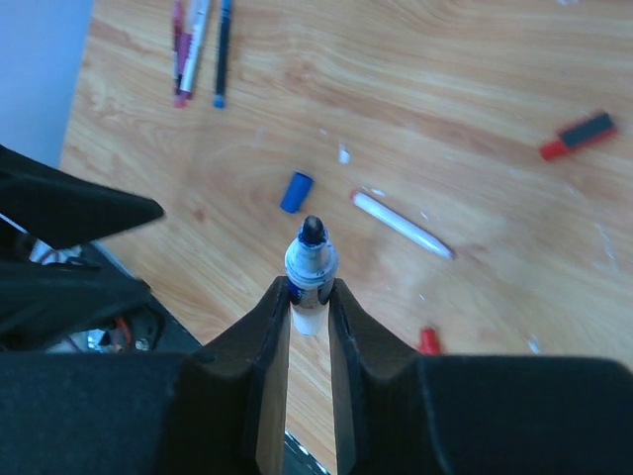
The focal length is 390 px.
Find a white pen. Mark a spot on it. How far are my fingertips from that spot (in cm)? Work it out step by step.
Where the fingertips would meet: pixel (297, 285), depth ≈ 14.9 cm
White pen: pixel (411, 232), depth ≈ 25.5 cm
Ahead = object depth - fingertip depth = 25.5 - 14.9 = 10.6 cm
Right of the fingertips ≈ 7.1 cm
Down from the fingertips ≈ -2.2 cm
Distance = √(ahead² + right² + down²) = √(10.6² + 7.1² + (-2.2)²) = 12.9 cm
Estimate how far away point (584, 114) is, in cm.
20.6
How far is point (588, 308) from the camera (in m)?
0.204
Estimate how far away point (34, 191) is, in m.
0.190
